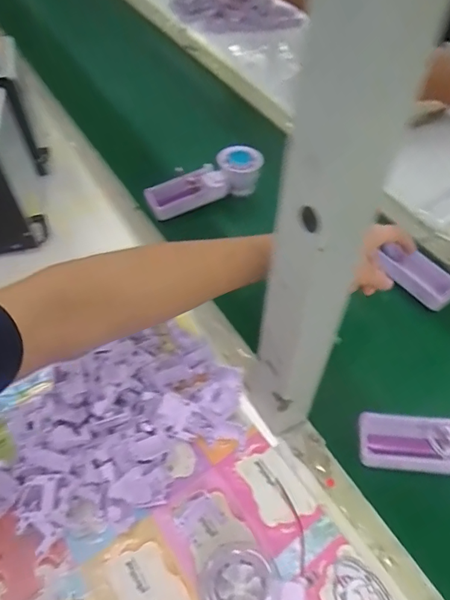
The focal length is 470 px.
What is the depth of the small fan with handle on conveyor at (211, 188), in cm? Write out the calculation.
Edges: (144, 198), (264, 162)
Actual size ≈ 18.1 cm
Size in the image = √((264 - 144)² + (198 - 162)²) = 125 px
Depth = focal length · actual size / size in the image = 470 · 18.1 / 125 = 68.1 cm
